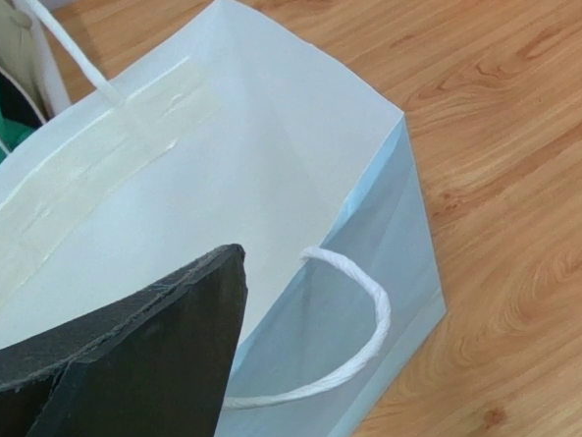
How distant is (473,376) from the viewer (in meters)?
0.450

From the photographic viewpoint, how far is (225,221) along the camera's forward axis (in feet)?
1.302

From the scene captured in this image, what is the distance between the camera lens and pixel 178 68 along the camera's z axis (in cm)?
30.5

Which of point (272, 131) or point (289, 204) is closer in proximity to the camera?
point (272, 131)

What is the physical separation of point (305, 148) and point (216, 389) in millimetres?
251

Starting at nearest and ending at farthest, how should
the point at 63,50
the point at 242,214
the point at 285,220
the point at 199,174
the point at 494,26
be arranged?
the point at 199,174 → the point at 242,214 → the point at 285,220 → the point at 494,26 → the point at 63,50

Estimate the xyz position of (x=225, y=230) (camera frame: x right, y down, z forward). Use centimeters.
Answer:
(-3.7, 0.7, 40.1)

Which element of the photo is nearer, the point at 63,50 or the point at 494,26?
the point at 494,26

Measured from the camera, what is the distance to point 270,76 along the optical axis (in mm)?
314

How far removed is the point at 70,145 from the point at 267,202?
0.137 metres

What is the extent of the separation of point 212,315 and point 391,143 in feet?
0.438

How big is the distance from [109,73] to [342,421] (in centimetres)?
42.6

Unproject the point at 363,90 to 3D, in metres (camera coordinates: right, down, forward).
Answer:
(0.029, -0.050, 0.249)

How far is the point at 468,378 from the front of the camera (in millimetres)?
451

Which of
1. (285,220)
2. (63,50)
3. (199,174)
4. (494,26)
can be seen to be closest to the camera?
(199,174)

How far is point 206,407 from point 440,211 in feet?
1.334

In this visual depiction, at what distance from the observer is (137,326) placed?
102 millimetres

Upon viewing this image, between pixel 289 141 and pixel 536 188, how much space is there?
23.0 cm

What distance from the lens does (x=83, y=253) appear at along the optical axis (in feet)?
1.112

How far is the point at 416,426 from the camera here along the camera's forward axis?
17.65 inches

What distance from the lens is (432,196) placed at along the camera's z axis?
0.518 metres

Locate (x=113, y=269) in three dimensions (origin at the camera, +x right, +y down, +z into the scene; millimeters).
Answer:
(-90, 26, 359)

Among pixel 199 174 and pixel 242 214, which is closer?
pixel 199 174
